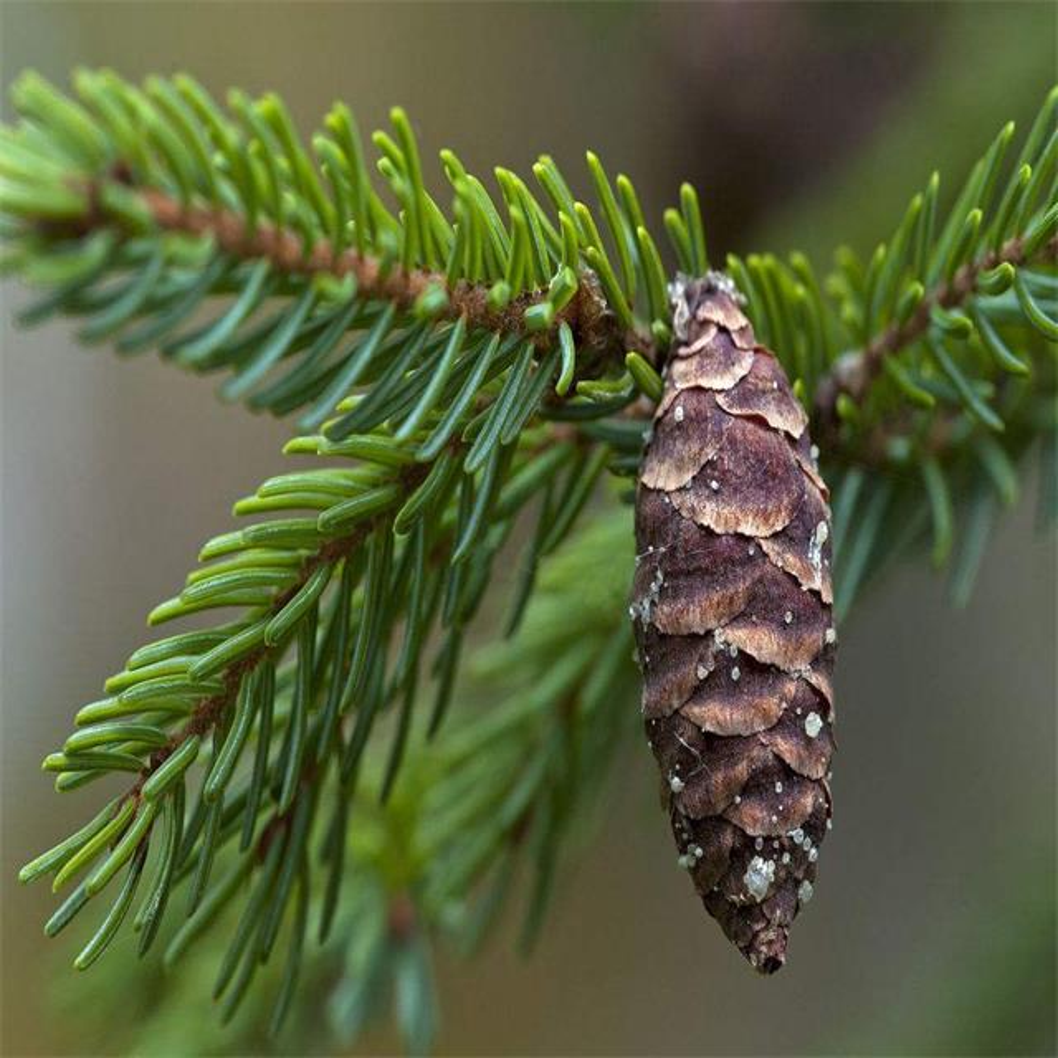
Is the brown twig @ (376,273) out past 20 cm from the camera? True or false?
false

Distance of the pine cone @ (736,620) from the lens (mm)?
137 mm, roughly.

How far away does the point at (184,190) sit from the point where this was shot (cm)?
I'd say 12.2 cm.

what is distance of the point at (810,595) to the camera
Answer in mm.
Looks like 139 mm.

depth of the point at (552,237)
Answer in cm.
Its depth is about 14.4 cm.

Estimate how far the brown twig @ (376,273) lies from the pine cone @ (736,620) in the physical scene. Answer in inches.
1.4 in

